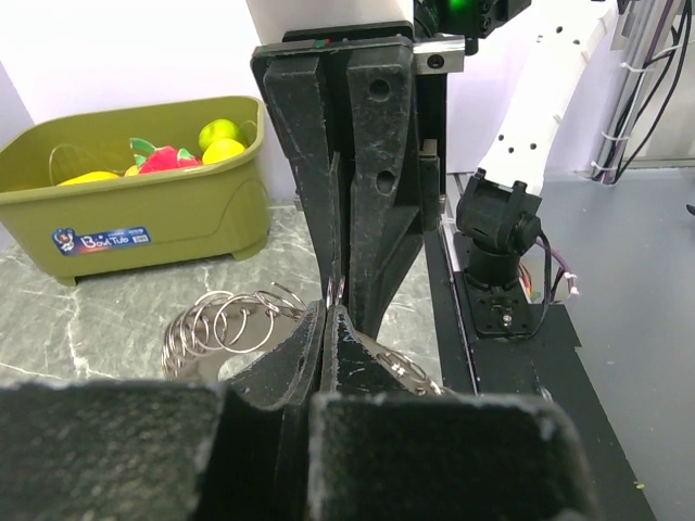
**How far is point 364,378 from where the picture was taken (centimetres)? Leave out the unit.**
8.3

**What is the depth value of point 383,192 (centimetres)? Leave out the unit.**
16.0

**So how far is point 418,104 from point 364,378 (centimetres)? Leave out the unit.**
11.6

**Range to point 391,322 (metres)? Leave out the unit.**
0.525

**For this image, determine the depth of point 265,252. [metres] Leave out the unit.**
0.653

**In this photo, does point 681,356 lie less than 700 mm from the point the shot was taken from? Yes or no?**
yes

